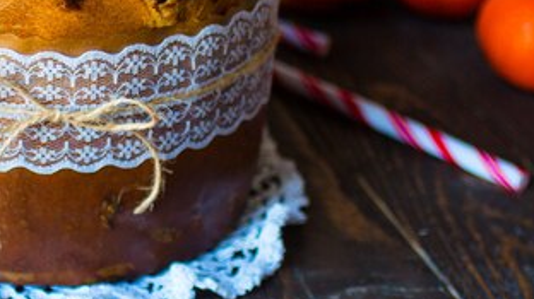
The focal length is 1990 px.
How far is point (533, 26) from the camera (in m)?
0.88
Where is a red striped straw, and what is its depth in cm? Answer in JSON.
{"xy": [404, 128], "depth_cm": 84.5}
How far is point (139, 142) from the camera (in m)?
0.71
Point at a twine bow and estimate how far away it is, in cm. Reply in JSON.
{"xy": [60, 118], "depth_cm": 69.8}
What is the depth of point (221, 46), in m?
0.72
